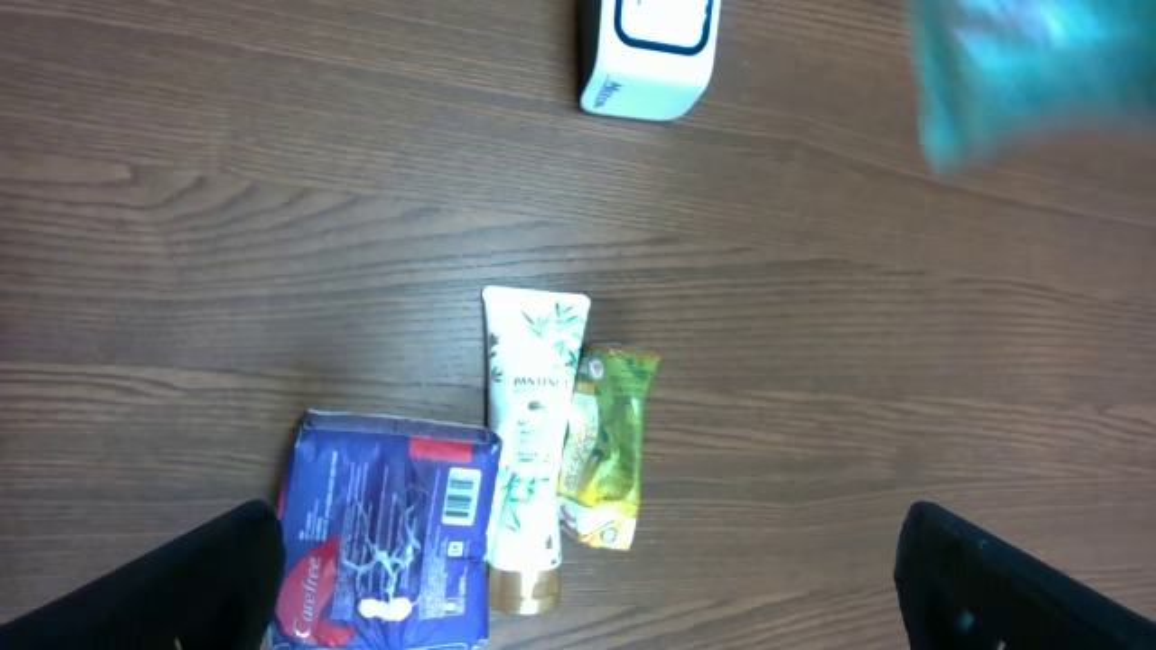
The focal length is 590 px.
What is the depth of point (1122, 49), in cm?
65.7
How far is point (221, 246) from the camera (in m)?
0.370
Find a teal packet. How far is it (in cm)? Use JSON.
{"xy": [1034, 65], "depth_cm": 61.3}
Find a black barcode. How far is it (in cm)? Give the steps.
Pixel: (463, 484)
Endpoints: (457, 524), (465, 468)
Size in the image = √((465 - 457)² + (524 - 468)²) = 57 px
Real size ≈ 3.3 cm
Depth = focal length · real size / size in the image = 590 · 3.3 / 57 = 34.2 cm
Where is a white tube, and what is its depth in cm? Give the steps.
Pixel: (535, 318)
Endpoints: (505, 610), (537, 290)
Size in the image = √((537 - 505)² + (610 - 290)²) = 322 px
Real size ≈ 21.2 cm
Depth = focal length · real size / size in the image = 590 · 21.2 / 322 = 38.8 cm
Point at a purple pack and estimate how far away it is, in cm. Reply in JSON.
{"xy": [387, 490], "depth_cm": 33.6}
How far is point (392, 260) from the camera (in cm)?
40.2
